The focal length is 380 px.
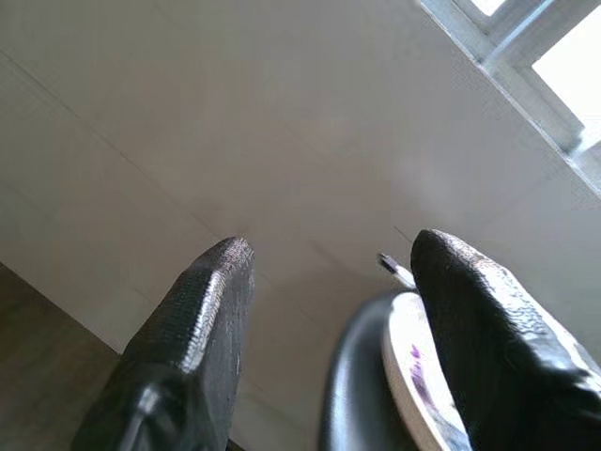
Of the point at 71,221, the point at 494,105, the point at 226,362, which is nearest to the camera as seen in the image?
the point at 226,362

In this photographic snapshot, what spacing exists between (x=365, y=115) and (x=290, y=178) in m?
0.151

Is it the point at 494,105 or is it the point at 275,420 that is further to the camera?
the point at 275,420

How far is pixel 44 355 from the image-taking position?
83.0cm

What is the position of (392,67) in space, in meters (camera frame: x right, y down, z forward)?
(0.118, -0.199, 0.495)

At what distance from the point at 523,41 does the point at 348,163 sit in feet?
0.929

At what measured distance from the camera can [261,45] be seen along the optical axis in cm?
52.3

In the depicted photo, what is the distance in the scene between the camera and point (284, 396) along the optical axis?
82.0 cm

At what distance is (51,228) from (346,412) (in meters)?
0.797

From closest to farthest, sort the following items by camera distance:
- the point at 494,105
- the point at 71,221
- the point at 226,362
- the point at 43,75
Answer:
the point at 226,362
the point at 494,105
the point at 43,75
the point at 71,221

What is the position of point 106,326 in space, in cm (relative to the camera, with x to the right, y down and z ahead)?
(-45.1, 24.5, 87.7)

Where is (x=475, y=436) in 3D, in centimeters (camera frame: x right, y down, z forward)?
(3.2, 3.9, 6.9)

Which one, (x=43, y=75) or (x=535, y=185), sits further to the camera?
(x=43, y=75)

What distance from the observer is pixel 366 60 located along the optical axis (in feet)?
1.636

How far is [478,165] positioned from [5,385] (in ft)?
3.253

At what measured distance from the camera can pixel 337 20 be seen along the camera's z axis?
1.596 ft

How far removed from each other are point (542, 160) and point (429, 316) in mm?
511

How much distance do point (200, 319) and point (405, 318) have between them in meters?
0.309

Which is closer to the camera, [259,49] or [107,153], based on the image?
[259,49]

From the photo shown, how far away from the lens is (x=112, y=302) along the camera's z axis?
2.764 ft

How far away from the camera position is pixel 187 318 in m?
0.063

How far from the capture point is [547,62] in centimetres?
52.2

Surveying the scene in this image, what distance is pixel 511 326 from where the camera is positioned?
0.202 feet
